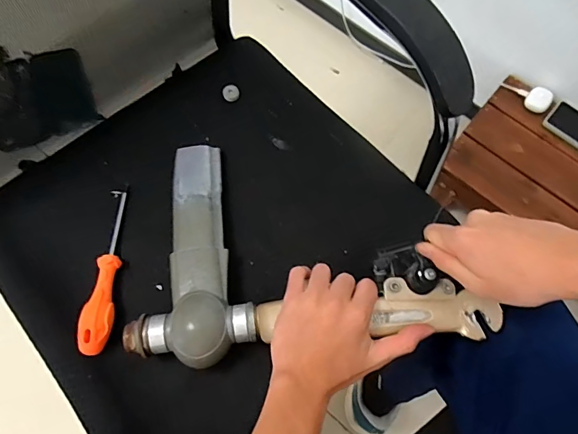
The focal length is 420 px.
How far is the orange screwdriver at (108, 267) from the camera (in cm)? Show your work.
Edge pixels: (127, 190), (84, 355)
True size across the view ≈ 19.6 cm
Size in the image = √((127 − 84)² + (355 − 190)²) = 171 px
Depth = focal length × true size ÷ size in the image = 420 × 19.6 ÷ 171 = 48.1 cm
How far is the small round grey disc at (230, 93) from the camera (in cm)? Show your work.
Edge pixels: (230, 84), (230, 102)
True size across the view ≈ 2.6 cm
Size in the image = 102 − 84 = 18 px
Depth = focal length × true size ÷ size in the image = 420 × 2.6 ÷ 18 = 60.7 cm
